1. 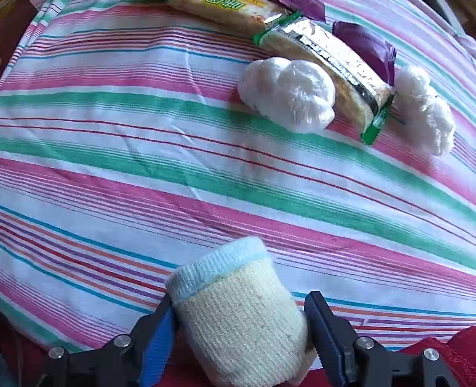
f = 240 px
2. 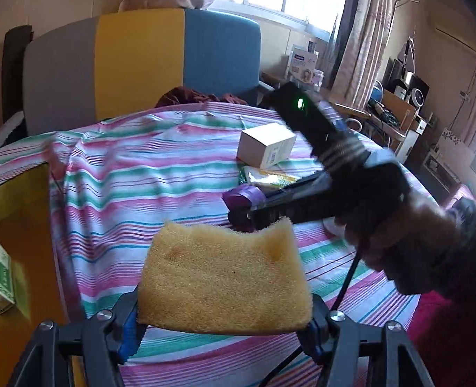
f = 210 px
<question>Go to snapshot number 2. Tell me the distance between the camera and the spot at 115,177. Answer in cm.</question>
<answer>25.5</answer>
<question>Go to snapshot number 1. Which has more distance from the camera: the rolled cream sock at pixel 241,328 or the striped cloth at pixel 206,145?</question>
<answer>striped cloth</answer>
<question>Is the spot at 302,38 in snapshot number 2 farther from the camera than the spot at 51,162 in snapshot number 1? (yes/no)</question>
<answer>yes</answer>
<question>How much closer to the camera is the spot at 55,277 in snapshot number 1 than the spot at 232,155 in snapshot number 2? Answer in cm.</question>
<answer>24.2</answer>
